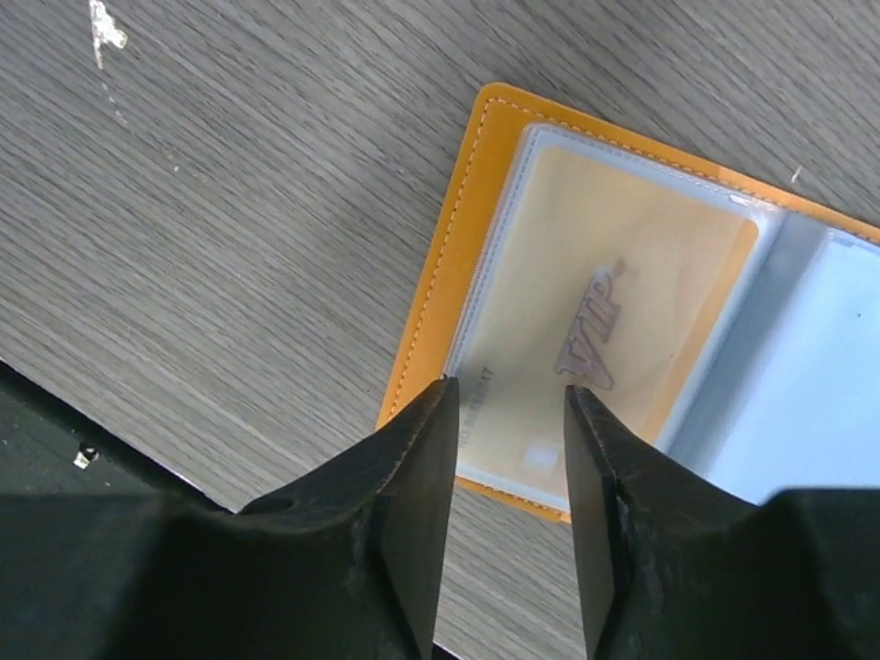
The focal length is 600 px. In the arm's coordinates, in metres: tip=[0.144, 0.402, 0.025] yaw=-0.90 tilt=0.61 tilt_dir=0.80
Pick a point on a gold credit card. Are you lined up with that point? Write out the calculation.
Gold credit card: pixel (593, 316)
Where the gripper would land if it went straight down: (507, 392)
Gap right in the picture ≈ 0.020 m
Gap up in the picture ≈ 0.021 m
Picture right, in the arm's axes = (cos(yaw), sin(yaw)) = (cos(-0.90), sin(-0.90)) = (0.622, -0.783)
Picture up, in the arm's axes = (-sin(yaw), cos(yaw)) = (0.783, 0.622)
Move = gap right × picture right + gap up × picture up = 0.020 × (0.622, -0.783) + 0.021 × (0.783, 0.622) = (0.029, -0.003) m
Target = tip + move = (0.144, 0.402) + (0.029, -0.003) = (0.173, 0.399) m
Distance to move = √(0.029² + (-0.003)²) = 0.029 m
Lined up (within 0.02 m)? 0.029 ≥ 0.02, so no
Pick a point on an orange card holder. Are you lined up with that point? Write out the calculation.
Orange card holder: pixel (461, 180)
Where the gripper would land if it went straight down: (507, 392)
Gap right in the picture ≈ -0.012 m
Gap up in the picture ≈ 0.053 m
Picture right, in the arm's axes = (cos(yaw), sin(yaw)) = (cos(-0.90), sin(-0.90)) = (0.622, -0.783)
Picture up, in the arm's axes = (-sin(yaw), cos(yaw)) = (0.783, 0.622)
Move = gap right × picture right + gap up × picture up = -0.012 × (0.622, -0.783) + 0.053 × (0.783, 0.622) = (0.034, 0.042) m
Target = tip + move = (0.144, 0.402) + (0.034, 0.042) = (0.178, 0.444) m
Distance to move = √(0.034² + 0.042²) = 0.054 m
Lined up (within 0.02 m)? 0.054 ≥ 0.02, so no
